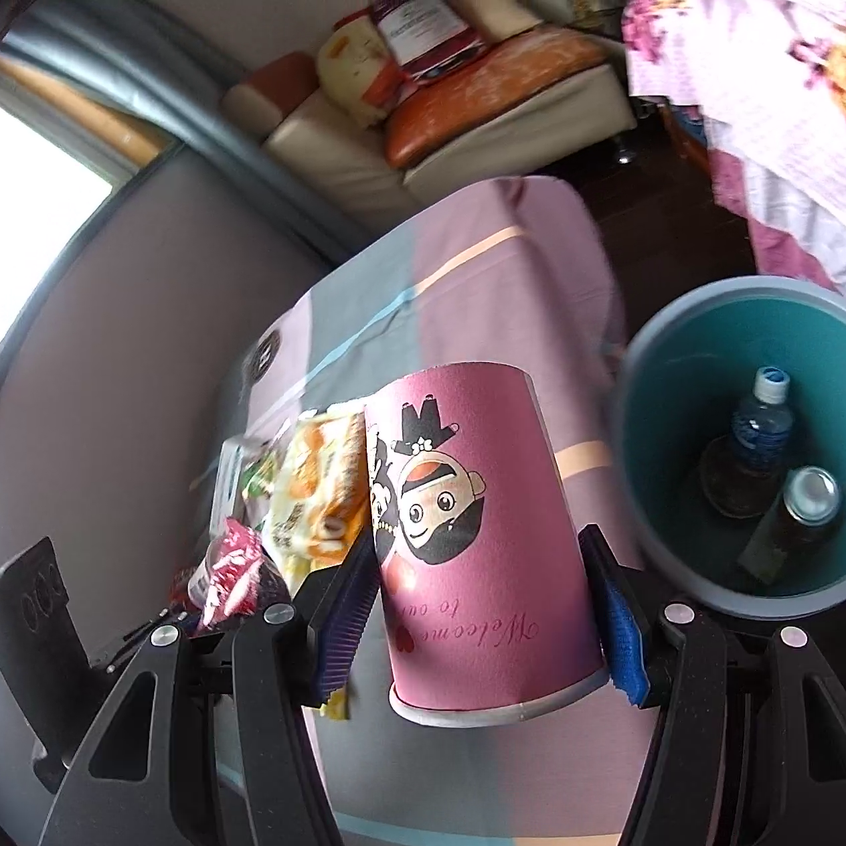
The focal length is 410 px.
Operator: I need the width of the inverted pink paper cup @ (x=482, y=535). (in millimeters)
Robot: About 49 millimeters.
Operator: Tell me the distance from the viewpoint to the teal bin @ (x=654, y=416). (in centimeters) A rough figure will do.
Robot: About 30 centimeters.
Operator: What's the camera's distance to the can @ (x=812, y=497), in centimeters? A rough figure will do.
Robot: About 25 centimeters.
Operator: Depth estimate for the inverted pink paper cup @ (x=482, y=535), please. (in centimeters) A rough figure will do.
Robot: About 9 centimeters.
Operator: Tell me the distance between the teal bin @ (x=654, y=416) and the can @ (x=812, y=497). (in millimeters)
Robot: About 160 millimeters.
